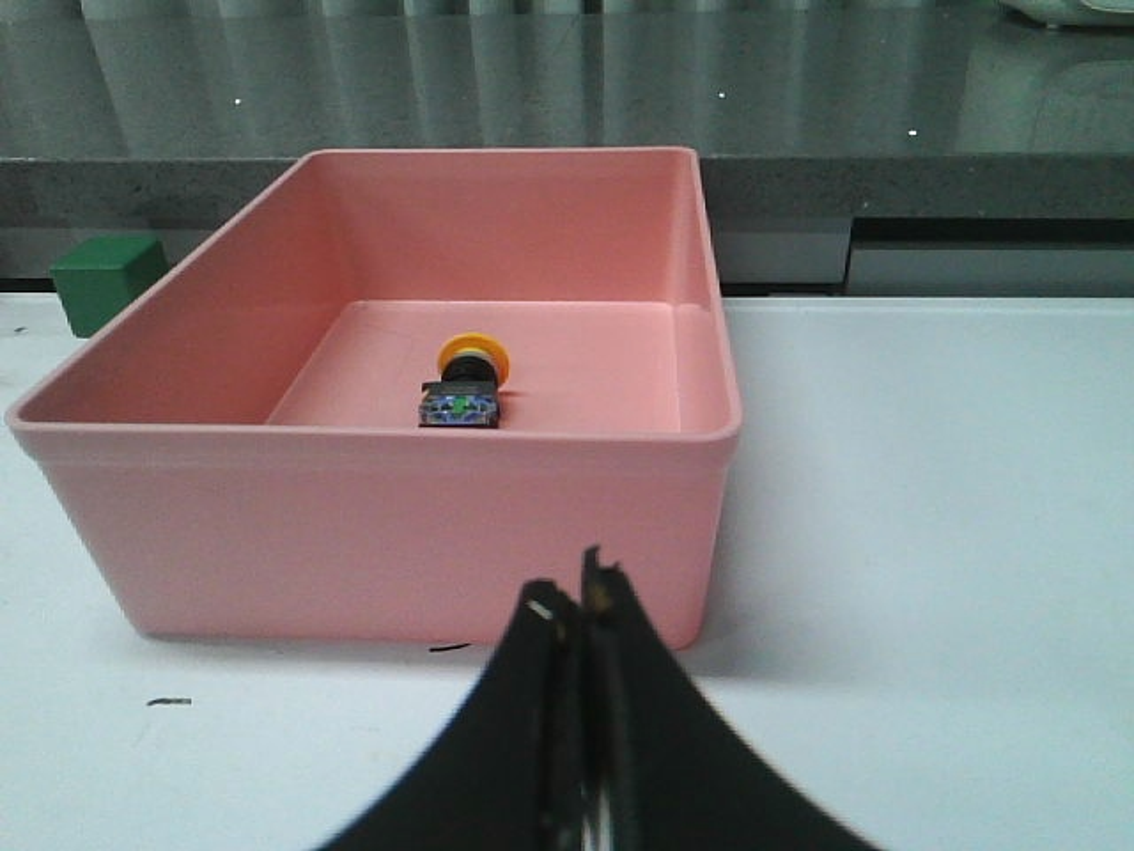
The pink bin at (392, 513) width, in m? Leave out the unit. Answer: 0.237
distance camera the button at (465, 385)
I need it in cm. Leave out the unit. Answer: 42.8
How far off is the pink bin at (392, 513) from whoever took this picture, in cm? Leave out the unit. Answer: 28.8
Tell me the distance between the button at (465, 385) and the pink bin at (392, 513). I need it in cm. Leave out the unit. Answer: 14.7
